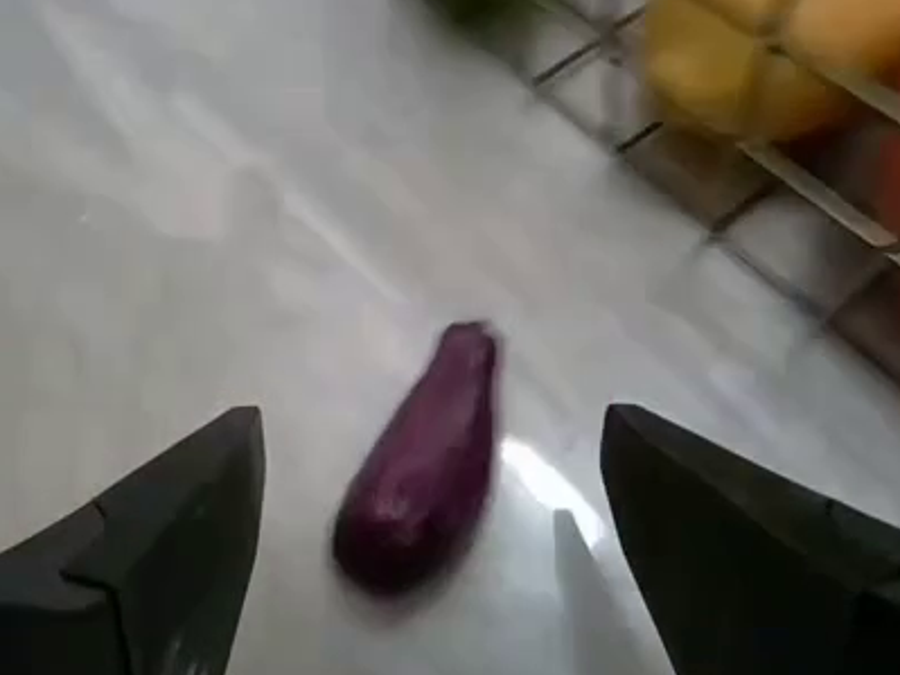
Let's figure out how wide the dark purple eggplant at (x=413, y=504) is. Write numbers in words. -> Twenty-four millimetres
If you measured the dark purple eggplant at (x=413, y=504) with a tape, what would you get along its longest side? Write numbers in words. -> Fifty-one millimetres
